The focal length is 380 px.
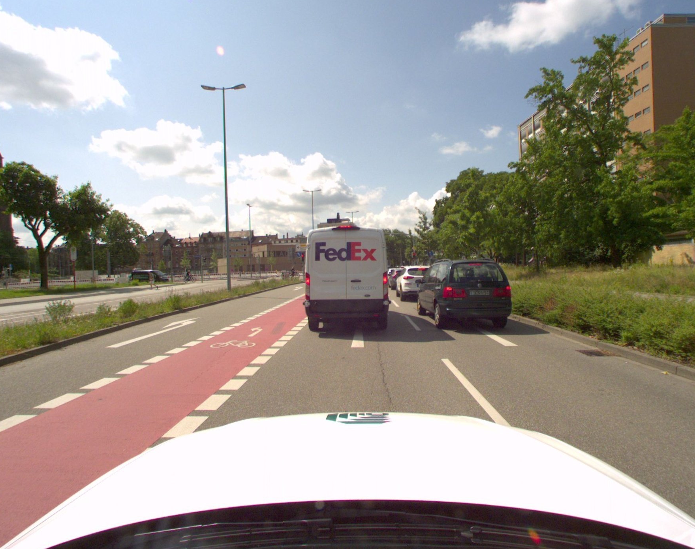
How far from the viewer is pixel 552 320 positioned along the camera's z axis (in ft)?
30.3

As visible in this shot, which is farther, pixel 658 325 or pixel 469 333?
pixel 469 333

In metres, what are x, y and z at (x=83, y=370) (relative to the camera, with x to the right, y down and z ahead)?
(-4.12, 1.47, 6.07)

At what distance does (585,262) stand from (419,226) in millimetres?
17641

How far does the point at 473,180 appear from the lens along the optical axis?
694 inches

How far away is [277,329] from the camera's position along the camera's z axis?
32.8 ft

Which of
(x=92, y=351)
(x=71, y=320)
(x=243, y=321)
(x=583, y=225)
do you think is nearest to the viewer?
(x=92, y=351)

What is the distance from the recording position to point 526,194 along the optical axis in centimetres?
2594

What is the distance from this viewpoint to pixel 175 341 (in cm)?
844

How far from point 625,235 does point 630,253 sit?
1396 cm

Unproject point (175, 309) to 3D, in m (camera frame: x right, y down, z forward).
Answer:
(-6.31, 1.26, 14.21)

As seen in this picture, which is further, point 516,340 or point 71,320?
point 71,320

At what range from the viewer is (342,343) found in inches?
311

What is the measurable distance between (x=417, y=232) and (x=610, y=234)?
1294cm

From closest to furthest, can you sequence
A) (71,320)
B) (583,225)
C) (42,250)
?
(71,320) → (583,225) → (42,250)

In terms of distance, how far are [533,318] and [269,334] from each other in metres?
7.07

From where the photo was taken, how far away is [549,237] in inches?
1151

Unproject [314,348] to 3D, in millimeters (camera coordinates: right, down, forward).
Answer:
(-662, 1457, 7661)

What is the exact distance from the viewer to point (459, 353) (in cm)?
689

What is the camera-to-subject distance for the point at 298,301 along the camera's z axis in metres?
18.8

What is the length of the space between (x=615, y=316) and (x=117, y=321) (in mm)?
12023

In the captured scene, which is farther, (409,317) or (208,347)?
(409,317)

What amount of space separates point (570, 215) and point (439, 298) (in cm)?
2049
